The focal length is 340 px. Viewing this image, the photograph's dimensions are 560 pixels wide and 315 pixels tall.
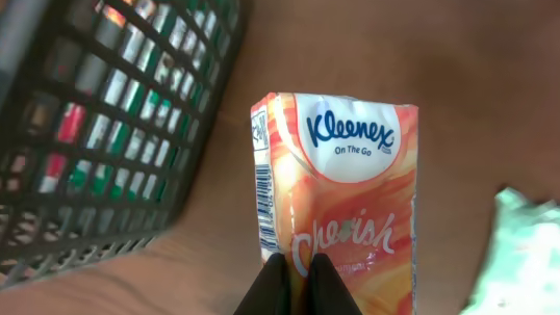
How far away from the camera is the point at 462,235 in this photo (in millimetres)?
343

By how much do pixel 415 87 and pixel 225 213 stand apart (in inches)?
10.78

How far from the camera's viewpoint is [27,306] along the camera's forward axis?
1.548 ft

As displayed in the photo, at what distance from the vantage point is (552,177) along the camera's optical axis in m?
0.33

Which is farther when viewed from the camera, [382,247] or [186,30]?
[186,30]

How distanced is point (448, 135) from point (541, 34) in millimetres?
153

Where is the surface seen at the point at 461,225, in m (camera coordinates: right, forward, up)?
(0.190, 0.345, -0.071)

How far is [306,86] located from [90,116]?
0.25m

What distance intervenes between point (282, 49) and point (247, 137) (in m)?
0.13

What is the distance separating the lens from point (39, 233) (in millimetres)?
241

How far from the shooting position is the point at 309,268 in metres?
0.09

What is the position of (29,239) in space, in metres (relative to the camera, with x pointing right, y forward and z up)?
(-0.170, 0.236, -0.056)

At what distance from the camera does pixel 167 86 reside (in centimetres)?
32.5

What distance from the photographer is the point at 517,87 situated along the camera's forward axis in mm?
354

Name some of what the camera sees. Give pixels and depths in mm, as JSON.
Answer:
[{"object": "Kleenex pack", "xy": [346, 200], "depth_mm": 95}, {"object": "barcode", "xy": [265, 190], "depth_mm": 98}]

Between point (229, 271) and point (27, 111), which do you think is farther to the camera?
point (229, 271)

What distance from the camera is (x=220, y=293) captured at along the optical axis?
1.322 ft

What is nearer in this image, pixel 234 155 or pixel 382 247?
pixel 382 247
